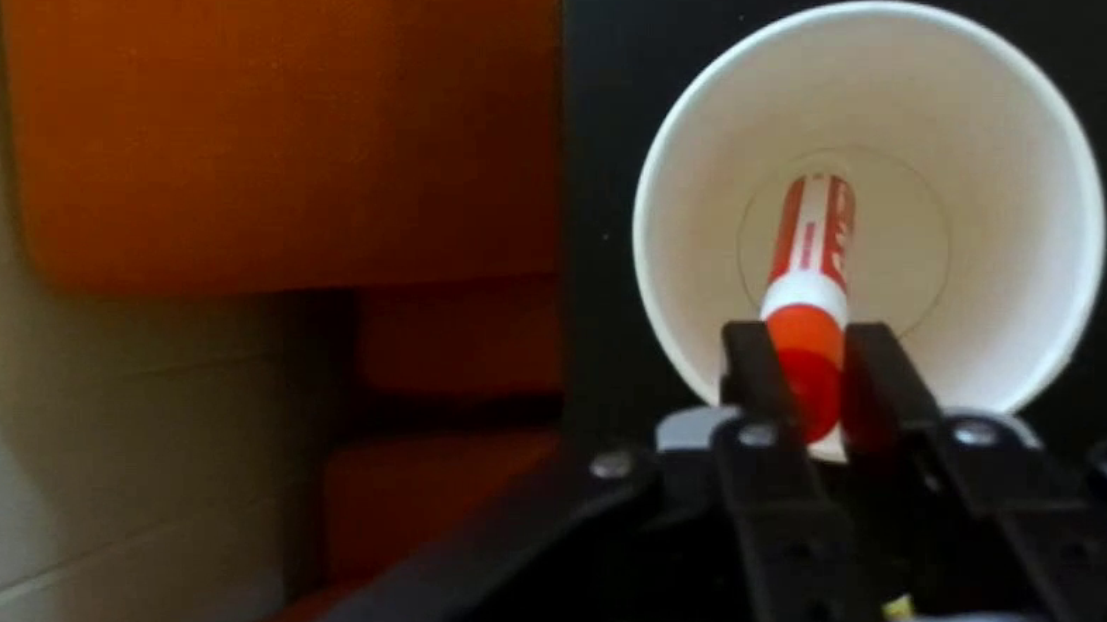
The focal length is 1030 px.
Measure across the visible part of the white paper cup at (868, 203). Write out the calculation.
True size ~ 9.2 cm
Edge pixels: (636, 197), (1102, 211)
Size in the image = sqrt((1102 - 636)**2 + (211 - 197)**2) = 466 px
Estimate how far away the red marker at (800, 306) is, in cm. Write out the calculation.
True size ~ 1.5 cm
Edge pixels: (762, 304), (848, 309)
Size in the image = sqrt((848 - 762)**2 + (309 - 304)**2) = 86 px
Distance from the camera = focal length * true size / size in the image = 1030 * 1.5 / 86 = 18.0 cm
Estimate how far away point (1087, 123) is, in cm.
29.8
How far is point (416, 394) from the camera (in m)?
0.64
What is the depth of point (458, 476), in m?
0.62
